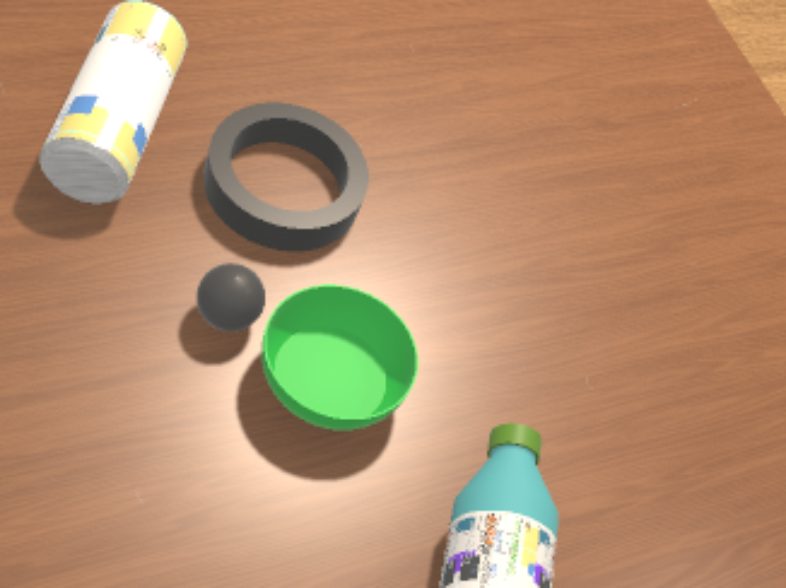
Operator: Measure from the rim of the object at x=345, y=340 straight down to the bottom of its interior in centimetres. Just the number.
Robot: 3
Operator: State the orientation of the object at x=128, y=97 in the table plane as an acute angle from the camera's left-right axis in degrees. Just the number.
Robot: 79
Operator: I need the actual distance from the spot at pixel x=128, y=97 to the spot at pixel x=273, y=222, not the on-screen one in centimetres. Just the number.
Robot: 11
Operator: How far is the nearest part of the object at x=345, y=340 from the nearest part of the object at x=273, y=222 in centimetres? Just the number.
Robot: 5
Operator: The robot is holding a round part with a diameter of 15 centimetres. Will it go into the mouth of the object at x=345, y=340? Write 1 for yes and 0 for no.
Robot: 0
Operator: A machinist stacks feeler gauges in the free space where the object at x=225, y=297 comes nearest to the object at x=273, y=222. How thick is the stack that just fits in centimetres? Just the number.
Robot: 4
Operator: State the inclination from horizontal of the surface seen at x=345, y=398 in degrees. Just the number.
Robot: 0
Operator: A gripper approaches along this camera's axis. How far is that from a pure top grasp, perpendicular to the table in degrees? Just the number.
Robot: 39
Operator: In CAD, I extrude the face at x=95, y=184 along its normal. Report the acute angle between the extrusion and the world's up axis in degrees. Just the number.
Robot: 90
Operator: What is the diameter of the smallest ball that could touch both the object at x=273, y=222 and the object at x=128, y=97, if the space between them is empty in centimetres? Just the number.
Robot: 4
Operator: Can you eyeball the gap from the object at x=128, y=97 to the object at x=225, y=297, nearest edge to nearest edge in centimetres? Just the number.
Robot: 7
